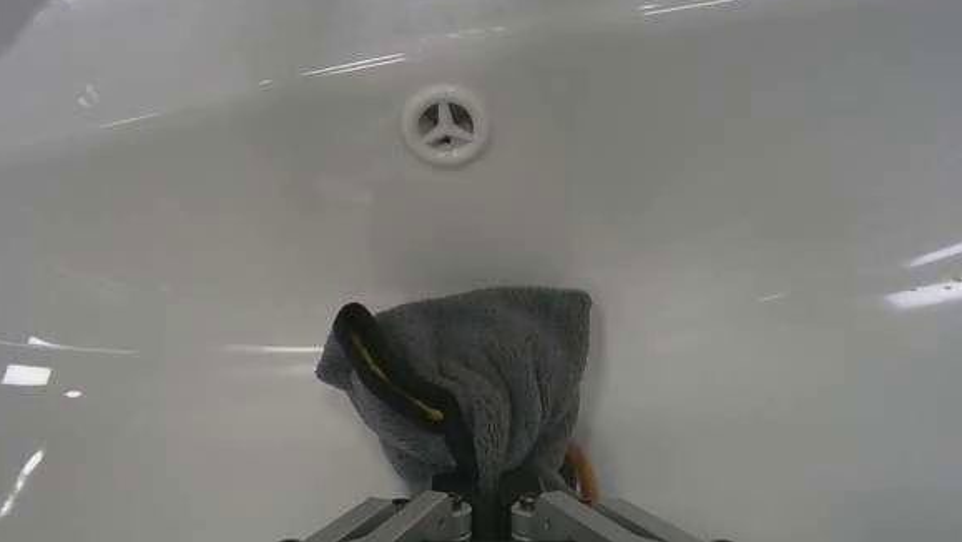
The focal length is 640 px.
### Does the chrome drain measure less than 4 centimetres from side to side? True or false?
True.

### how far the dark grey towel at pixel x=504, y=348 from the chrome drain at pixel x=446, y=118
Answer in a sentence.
Taking depth into account, the dark grey towel at pixel x=504, y=348 and the chrome drain at pixel x=446, y=118 are 7.7 centimetres apart.

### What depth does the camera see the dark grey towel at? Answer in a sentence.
The estimated depth of the dark grey towel from the camera is 19.6 centimetres.

